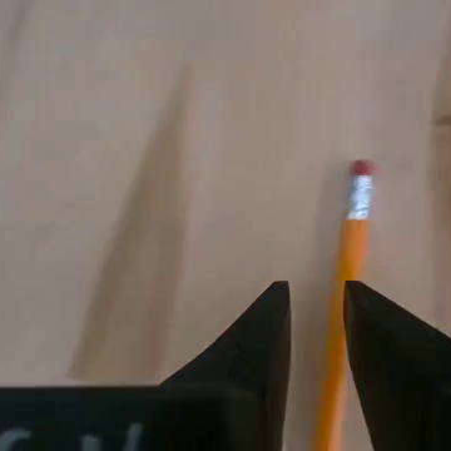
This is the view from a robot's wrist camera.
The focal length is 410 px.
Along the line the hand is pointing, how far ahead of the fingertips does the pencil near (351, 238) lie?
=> About 1.1 cm, forward only.
